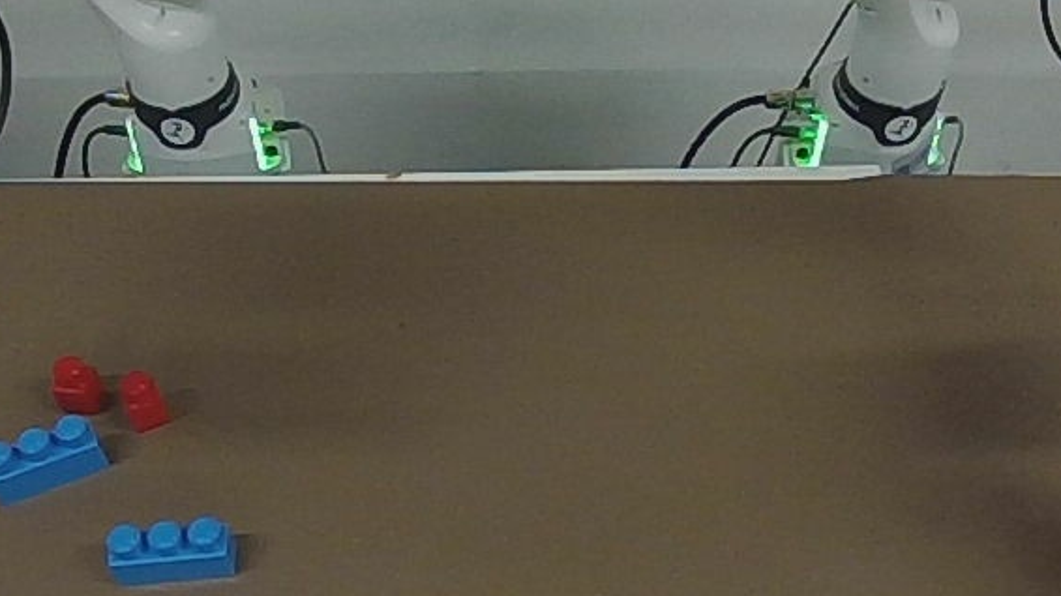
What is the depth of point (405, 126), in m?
1.987
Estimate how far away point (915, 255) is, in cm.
117.8
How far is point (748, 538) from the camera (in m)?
0.995
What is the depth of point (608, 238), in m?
1.200
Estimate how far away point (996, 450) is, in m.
1.044
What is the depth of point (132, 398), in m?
1.027
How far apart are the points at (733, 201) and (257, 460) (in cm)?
56.8
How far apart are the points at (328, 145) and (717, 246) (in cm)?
101.7
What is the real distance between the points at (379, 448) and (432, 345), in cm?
12.5
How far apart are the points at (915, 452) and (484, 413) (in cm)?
39.6
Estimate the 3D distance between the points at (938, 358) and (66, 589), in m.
0.812
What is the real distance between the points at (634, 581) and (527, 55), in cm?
116.4
